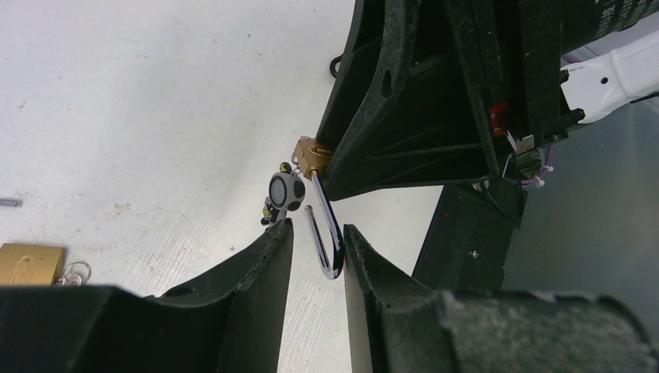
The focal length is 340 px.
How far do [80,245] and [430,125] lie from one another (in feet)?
1.244

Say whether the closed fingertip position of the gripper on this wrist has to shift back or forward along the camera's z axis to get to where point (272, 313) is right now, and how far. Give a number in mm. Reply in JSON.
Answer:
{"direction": "back", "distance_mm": 47}

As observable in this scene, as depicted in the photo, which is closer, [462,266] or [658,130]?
[462,266]

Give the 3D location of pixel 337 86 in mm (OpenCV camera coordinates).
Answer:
(5, -49, 159)

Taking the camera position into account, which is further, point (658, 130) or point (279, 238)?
point (658, 130)

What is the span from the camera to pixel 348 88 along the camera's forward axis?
0.156 metres

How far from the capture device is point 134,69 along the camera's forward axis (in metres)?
0.399

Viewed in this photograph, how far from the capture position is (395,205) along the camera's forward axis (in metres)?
0.457

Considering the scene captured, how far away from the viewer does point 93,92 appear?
1.252 ft

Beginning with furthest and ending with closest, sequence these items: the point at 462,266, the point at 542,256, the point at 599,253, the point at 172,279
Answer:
the point at 599,253
the point at 542,256
the point at 462,266
the point at 172,279

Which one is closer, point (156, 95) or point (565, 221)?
point (156, 95)

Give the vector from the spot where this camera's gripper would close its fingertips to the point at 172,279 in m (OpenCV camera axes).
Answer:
(-0.164, 0.080, 0.217)

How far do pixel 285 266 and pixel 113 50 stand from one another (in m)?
0.410

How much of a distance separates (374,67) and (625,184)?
0.682m

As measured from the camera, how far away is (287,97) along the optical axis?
446 millimetres

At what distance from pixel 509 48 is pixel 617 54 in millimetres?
350

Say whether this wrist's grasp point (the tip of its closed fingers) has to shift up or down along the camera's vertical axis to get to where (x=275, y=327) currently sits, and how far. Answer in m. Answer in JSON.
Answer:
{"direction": "down", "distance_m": 0.028}

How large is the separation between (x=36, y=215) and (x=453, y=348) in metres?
0.442

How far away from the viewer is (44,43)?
378 millimetres

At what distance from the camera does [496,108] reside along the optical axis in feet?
0.401

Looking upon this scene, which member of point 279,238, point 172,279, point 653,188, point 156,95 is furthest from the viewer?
point 653,188

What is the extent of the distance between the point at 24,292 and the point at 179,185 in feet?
1.250

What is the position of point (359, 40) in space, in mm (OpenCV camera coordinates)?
(13, -62, 139)

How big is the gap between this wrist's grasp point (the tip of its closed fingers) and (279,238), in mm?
32

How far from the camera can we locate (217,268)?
0.092m

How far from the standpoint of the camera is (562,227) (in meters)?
0.533

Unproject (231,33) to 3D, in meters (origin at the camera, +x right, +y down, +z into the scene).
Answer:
(-0.127, -0.209, 0.442)
